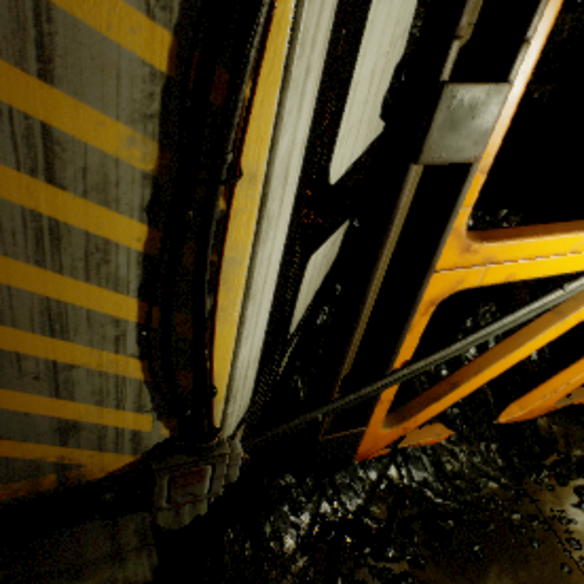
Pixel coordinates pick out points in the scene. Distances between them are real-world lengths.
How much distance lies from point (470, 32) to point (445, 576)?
13.8 ft

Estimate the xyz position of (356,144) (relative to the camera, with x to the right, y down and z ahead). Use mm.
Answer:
(497, -1088, 5153)

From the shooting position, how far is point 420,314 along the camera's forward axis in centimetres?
474

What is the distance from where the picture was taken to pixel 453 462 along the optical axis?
20.6 feet

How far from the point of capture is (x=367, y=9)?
12.6ft

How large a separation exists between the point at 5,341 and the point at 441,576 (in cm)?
395

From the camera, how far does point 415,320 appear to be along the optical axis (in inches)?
188

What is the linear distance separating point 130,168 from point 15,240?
605 millimetres

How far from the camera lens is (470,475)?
6.25m

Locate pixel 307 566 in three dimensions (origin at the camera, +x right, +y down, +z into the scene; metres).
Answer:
(0.13, 2.20, 5.27)

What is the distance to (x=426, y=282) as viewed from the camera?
14.6 ft

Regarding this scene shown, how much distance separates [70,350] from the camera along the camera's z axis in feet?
12.1

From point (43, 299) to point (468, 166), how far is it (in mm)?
2392

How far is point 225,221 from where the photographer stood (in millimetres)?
3438

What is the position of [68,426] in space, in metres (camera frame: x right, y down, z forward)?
(-1.33, 0.82, 4.09)

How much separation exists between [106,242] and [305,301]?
272 cm

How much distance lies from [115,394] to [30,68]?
202 centimetres

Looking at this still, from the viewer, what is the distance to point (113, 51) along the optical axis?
2707 mm
